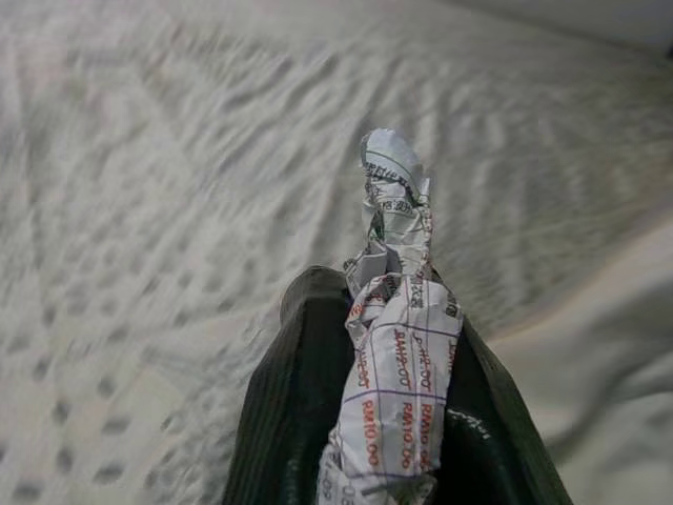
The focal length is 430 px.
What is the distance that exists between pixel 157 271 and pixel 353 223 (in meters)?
0.115

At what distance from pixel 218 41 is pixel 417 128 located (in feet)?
0.753

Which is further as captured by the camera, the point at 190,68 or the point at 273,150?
the point at 190,68

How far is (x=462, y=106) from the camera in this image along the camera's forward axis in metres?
0.441

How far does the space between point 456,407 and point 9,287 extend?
0.198m

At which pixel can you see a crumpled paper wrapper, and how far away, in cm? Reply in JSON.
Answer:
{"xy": [394, 346], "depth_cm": 6.0}

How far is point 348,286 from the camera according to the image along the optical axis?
0.075 meters

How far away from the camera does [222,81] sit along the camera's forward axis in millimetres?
370

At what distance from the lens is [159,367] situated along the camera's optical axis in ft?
0.550

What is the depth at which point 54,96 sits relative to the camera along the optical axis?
29.7 centimetres

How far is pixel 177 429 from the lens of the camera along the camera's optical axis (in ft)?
0.496

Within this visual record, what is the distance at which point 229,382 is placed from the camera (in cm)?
16.8

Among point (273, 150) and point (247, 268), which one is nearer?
point (247, 268)

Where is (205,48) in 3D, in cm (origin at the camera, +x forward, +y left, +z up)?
(41.5, 12.9, 19.6)

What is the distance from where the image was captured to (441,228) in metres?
0.275

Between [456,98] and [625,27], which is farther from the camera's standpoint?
[625,27]

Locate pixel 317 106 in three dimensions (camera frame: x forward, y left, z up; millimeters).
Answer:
(371, 18, 124)

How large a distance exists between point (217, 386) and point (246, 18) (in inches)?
18.86
